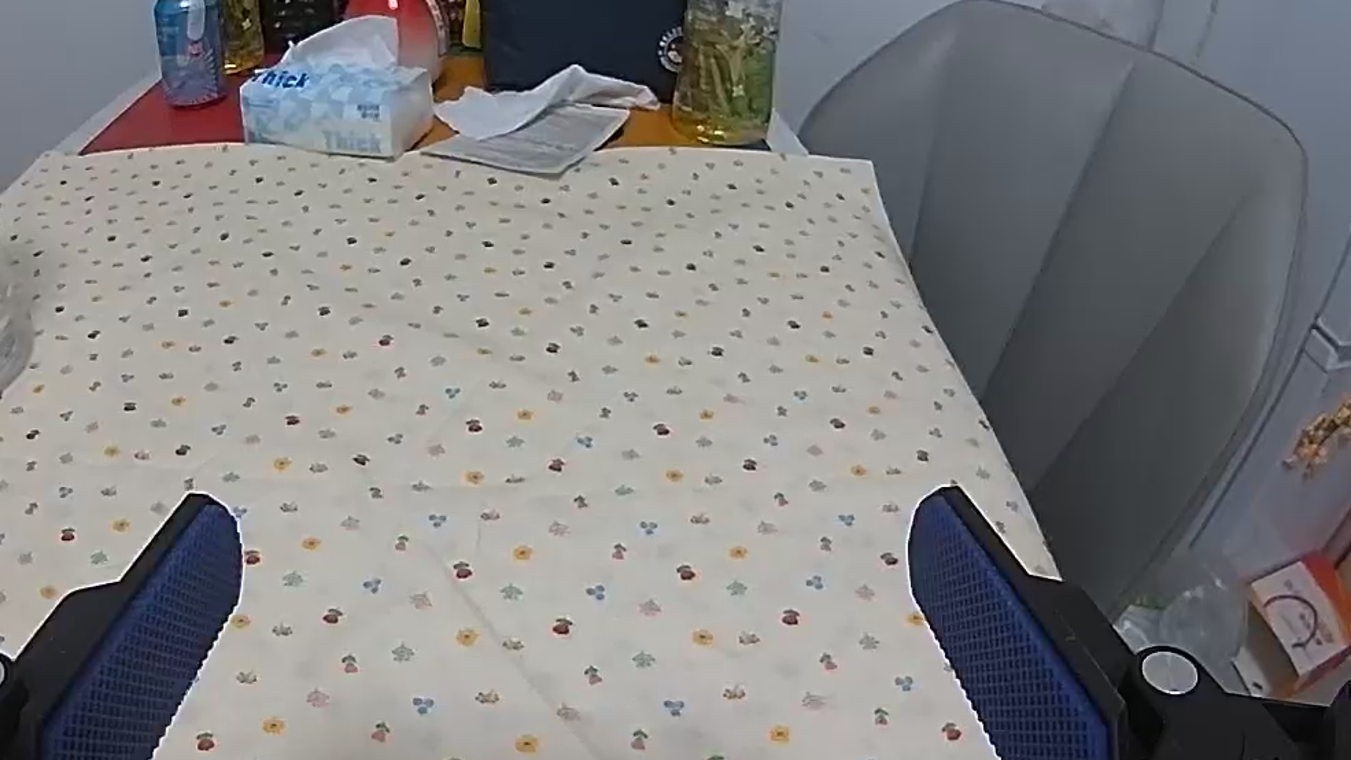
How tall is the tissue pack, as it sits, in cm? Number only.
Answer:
6
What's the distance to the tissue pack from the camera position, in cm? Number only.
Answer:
62
